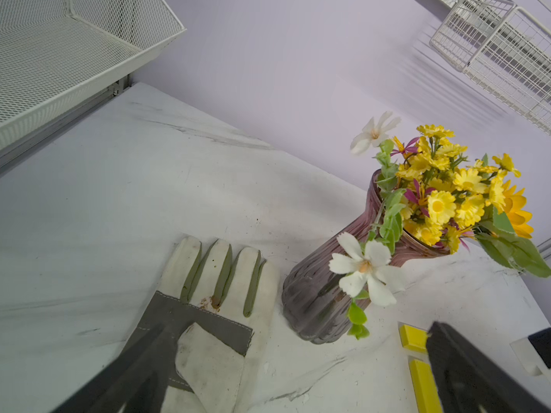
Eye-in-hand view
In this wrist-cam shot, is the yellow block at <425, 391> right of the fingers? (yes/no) Yes
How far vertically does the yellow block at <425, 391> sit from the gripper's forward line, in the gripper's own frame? 310 mm down
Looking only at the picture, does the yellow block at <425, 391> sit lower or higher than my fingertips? Lower
